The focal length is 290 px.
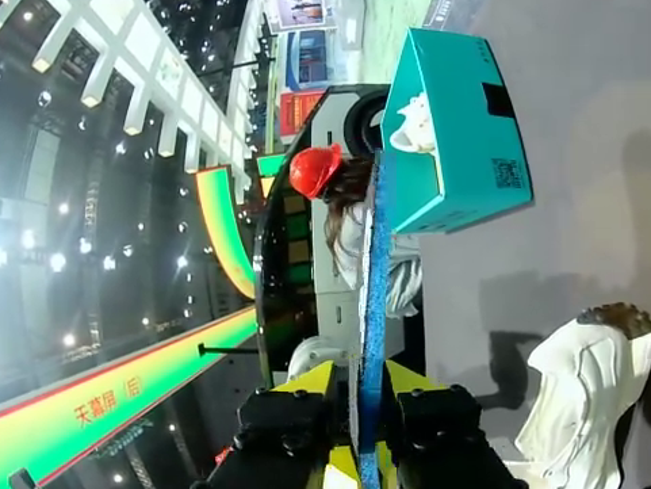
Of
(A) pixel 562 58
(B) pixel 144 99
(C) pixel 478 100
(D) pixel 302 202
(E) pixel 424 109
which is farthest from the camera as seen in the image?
(B) pixel 144 99

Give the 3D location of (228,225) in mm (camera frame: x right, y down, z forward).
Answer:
(-2266, -452, 6403)

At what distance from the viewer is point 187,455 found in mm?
5162

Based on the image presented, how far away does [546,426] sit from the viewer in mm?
172

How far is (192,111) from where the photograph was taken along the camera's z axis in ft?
20.649

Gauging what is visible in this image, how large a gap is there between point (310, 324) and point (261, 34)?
8394 millimetres

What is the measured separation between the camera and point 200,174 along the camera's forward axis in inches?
250.03

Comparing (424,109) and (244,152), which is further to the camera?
(244,152)

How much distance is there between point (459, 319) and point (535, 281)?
1.050 feet

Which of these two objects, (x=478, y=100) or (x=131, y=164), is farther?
(x=131, y=164)

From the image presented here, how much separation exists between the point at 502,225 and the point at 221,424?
7888mm

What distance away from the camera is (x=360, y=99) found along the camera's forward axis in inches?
110.91

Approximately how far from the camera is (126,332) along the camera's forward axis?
463.6 centimetres

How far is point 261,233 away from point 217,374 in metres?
5.216

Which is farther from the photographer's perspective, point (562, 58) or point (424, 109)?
point (424, 109)

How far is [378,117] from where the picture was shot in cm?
279.8

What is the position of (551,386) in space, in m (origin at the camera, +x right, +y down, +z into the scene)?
(0.211, 0.135, 0.184)

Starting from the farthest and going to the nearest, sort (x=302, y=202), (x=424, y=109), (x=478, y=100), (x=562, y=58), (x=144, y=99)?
(x=144, y=99), (x=302, y=202), (x=424, y=109), (x=478, y=100), (x=562, y=58)

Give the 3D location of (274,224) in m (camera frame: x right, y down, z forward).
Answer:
(-0.502, -0.199, 2.767)

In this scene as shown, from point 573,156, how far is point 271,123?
24.606 ft

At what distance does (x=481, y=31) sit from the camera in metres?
0.346

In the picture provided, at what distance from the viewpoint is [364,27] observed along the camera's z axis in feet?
15.466

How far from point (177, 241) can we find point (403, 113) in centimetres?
684.4
